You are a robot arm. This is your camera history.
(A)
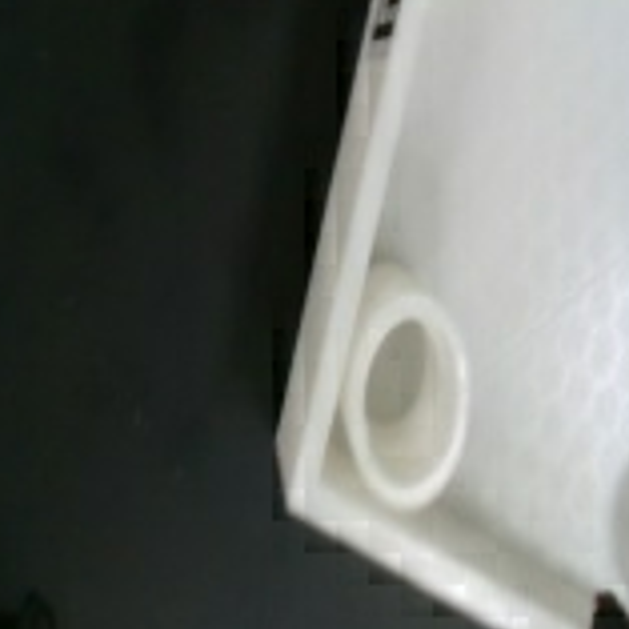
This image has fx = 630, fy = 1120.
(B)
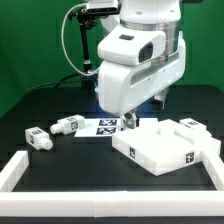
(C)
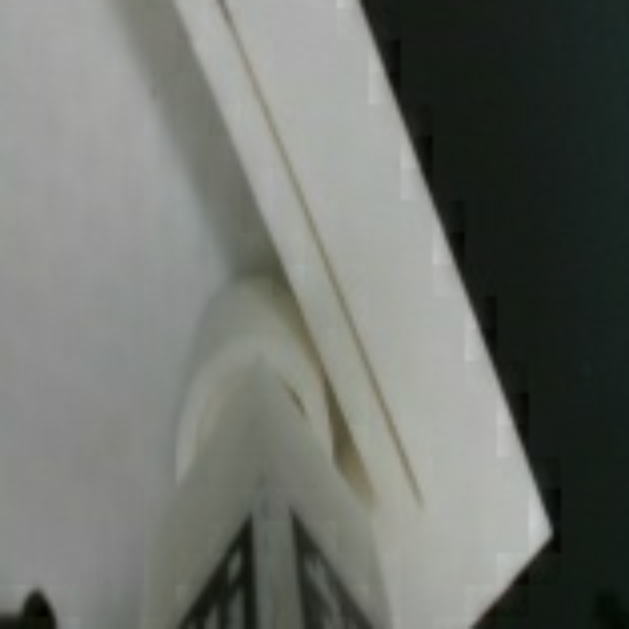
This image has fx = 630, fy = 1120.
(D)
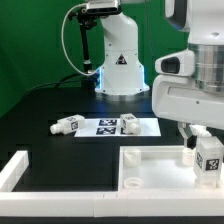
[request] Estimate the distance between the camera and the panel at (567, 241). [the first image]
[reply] 20.3 cm
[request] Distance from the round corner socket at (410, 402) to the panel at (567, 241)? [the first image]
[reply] 5.8 cm
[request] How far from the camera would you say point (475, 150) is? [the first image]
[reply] 19.5 cm
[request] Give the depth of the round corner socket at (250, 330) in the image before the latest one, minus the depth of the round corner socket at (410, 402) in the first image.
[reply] -6.1 cm
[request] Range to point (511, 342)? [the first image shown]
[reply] 20.3 cm
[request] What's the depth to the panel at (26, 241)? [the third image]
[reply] 14.9 cm
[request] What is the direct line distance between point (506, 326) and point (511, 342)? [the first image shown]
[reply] 0.3 cm
